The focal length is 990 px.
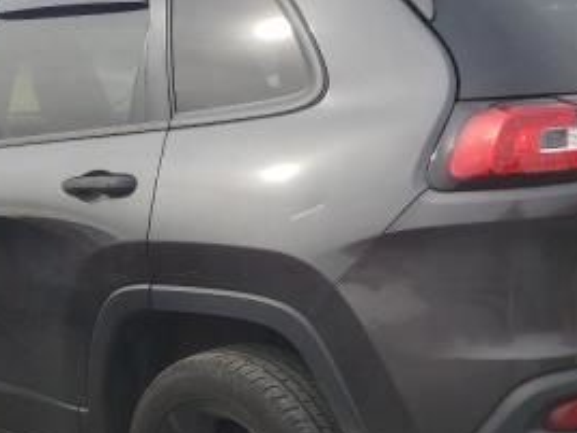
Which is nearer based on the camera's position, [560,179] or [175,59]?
[560,179]

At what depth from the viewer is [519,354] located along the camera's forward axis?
189 centimetres

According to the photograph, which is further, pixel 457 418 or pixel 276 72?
pixel 276 72

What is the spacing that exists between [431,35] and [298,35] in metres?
0.35

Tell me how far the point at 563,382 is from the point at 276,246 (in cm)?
66

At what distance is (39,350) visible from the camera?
2.77m

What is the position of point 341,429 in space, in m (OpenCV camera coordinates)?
(0.12, 0.47, 2.14)

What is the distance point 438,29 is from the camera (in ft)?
6.97

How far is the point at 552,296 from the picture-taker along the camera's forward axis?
189cm

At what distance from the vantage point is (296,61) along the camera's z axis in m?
2.32

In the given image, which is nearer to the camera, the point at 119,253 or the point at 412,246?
the point at 412,246

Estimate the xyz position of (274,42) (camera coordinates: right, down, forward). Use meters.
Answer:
(-0.03, -0.41, 2.39)

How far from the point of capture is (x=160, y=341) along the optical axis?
8.53 feet

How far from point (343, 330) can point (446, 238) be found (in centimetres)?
30

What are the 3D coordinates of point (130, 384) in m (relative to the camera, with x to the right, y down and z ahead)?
(-0.42, 0.45, 2.64)

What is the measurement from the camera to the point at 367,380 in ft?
6.70

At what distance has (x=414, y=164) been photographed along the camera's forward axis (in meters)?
2.00

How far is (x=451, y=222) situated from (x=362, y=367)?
1.18 feet

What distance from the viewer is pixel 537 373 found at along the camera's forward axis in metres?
1.89

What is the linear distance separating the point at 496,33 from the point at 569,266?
525 mm

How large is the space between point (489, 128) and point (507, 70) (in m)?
0.16
